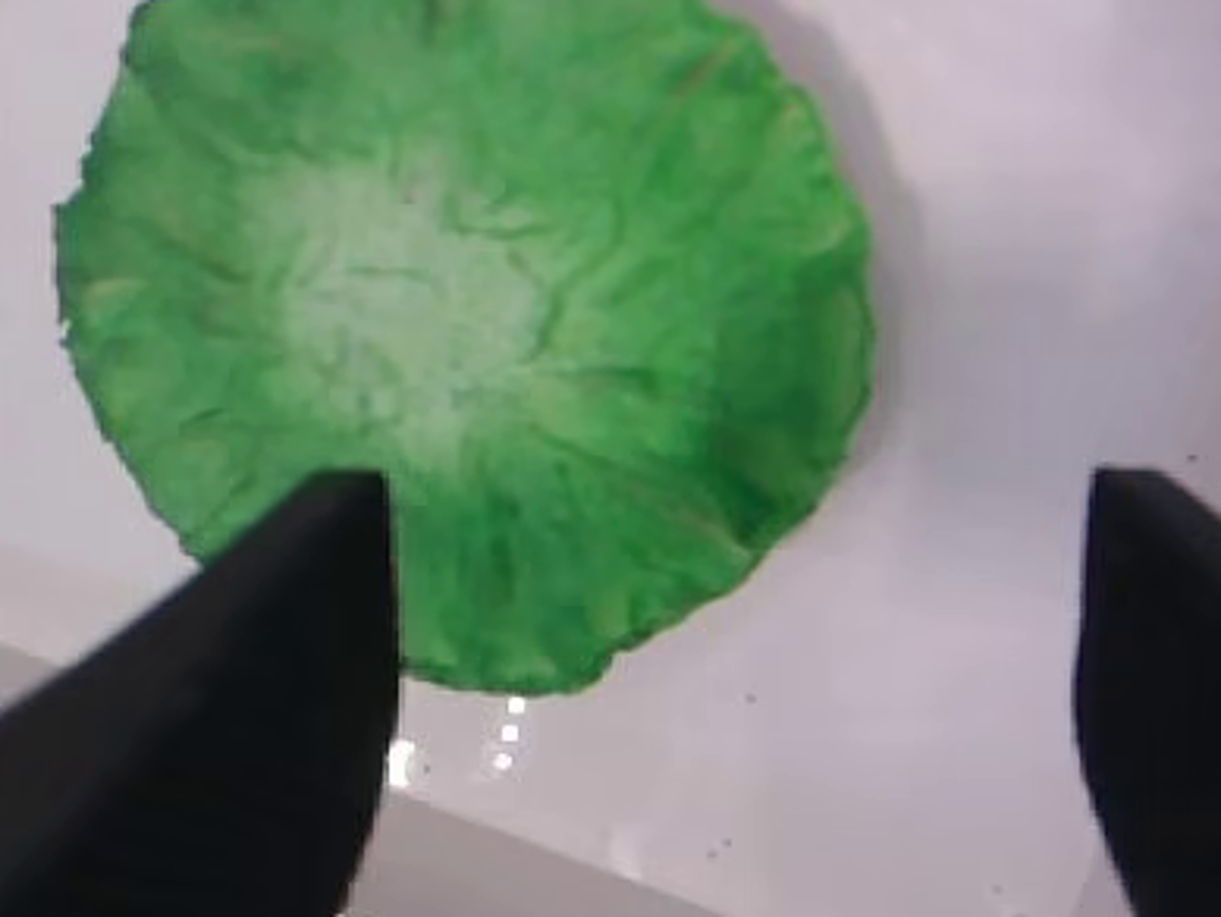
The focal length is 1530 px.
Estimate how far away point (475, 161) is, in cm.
22.0
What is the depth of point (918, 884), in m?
0.249
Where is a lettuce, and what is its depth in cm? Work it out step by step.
Position in the image: (450, 208)
Endpoints: (141, 492), (776, 69)
Apparent size = sqrt((776 - 141)**2 + (492 - 69)**2) = 763 px
Physical size ~ 11.6 cm
Distance from the camera = focal length * physical size / apparent size = 1530 * 11.6 / 763 = 23.3 cm
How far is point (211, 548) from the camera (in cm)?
23.4
